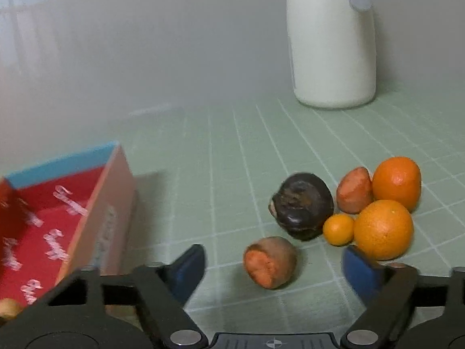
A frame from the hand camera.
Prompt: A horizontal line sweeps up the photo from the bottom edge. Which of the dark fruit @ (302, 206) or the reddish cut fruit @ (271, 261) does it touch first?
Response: the reddish cut fruit

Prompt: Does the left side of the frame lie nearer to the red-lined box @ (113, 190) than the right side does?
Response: yes

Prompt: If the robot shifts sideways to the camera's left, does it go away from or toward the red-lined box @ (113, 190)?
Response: toward

